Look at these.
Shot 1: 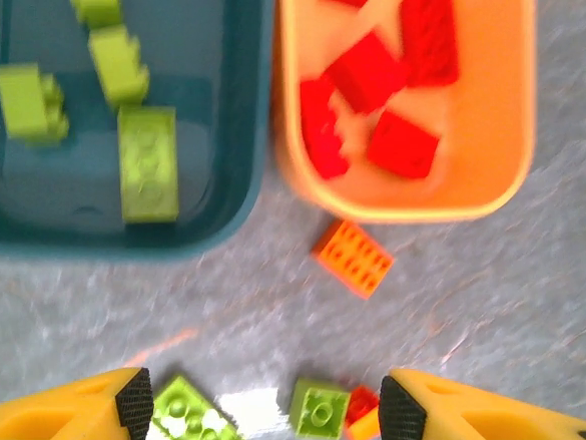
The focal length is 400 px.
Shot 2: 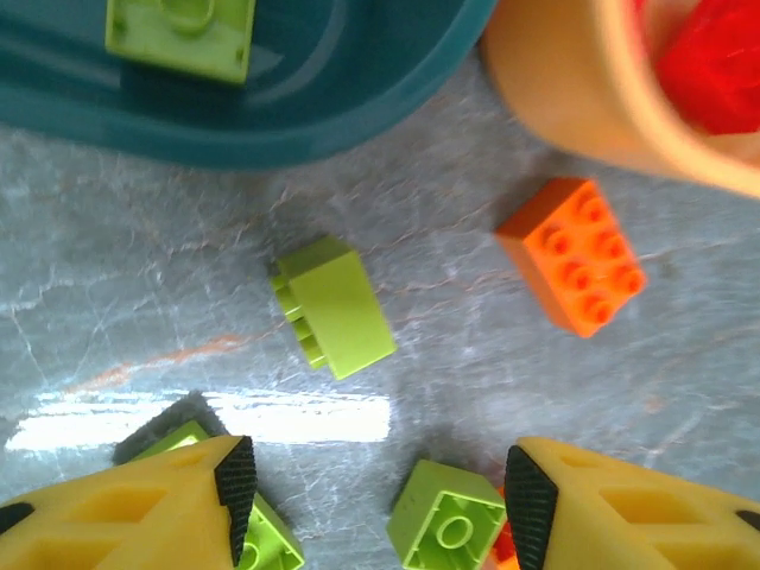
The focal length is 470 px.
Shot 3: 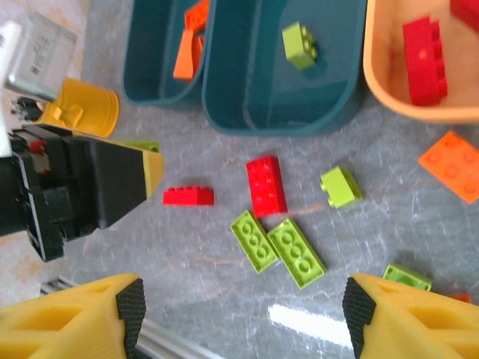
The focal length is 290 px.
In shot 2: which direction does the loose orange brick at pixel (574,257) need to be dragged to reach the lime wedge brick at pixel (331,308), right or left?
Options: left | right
left
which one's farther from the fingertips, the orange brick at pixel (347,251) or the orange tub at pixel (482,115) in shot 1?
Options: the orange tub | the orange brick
the orange tub
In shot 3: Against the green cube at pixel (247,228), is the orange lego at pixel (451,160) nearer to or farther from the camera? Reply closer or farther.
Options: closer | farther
closer
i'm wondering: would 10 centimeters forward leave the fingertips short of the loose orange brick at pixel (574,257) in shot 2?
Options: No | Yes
No
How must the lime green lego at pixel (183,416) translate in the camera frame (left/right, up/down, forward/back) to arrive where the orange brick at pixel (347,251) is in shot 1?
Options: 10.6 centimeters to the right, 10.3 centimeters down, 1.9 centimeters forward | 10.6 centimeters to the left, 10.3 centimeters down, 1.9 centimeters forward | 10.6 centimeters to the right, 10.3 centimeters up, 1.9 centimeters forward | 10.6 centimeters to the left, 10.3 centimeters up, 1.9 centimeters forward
10.6 centimeters to the right, 10.3 centimeters up, 1.9 centimeters forward
